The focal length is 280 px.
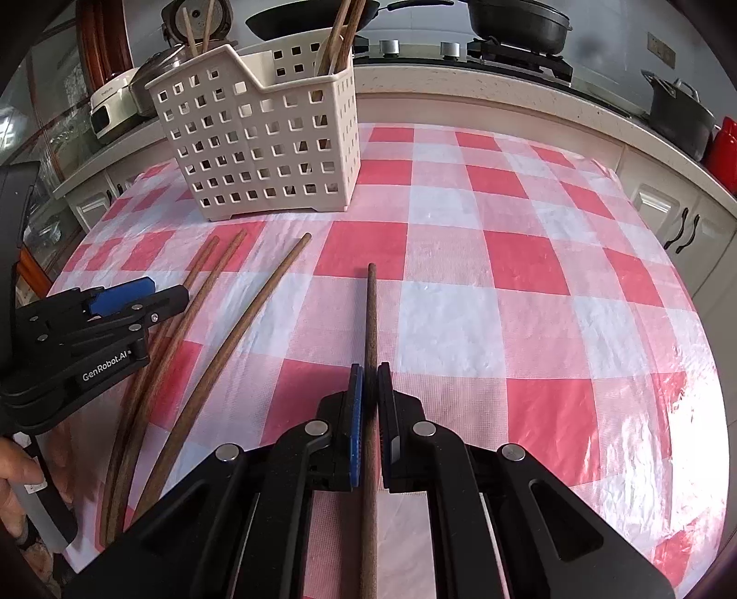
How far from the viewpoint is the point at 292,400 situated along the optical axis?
129 millimetres

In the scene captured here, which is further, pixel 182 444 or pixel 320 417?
pixel 182 444

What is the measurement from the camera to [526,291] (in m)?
0.159

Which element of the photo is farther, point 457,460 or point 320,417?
point 320,417

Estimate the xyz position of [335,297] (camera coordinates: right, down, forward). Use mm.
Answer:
(-20, -4, 165)

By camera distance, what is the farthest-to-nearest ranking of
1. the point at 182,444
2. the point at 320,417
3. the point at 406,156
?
the point at 406,156 > the point at 182,444 > the point at 320,417

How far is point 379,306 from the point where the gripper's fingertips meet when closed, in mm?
47

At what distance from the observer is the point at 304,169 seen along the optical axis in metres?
0.189

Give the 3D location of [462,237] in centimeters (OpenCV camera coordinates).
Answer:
(6.5, -4.8, 19.1)

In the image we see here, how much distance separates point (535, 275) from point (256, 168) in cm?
21.4

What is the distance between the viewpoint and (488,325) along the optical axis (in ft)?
0.482

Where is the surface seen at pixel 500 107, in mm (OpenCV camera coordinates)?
(183, -277, 298)

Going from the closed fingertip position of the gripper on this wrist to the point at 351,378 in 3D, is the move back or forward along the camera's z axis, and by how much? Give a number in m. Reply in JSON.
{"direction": "back", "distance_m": 0.020}

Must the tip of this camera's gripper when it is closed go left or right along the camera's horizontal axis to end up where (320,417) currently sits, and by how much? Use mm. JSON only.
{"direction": "left", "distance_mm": 17}

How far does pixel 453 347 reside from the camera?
5.55 inches

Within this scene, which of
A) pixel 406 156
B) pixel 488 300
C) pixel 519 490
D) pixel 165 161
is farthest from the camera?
pixel 165 161

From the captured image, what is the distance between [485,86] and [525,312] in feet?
1.056

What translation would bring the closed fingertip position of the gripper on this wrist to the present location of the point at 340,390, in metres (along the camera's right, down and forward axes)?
(-0.015, 0.004, 0.002)

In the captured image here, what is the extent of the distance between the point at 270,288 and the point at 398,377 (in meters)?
0.094

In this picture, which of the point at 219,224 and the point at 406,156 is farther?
the point at 406,156

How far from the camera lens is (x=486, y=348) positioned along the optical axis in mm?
138

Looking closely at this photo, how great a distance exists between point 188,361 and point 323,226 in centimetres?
13.5

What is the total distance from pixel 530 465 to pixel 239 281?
189mm

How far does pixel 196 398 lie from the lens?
0.127 m

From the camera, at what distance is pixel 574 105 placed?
9.75 inches

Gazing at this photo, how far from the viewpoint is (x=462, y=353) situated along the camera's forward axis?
5.44 inches

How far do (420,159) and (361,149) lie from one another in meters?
0.073
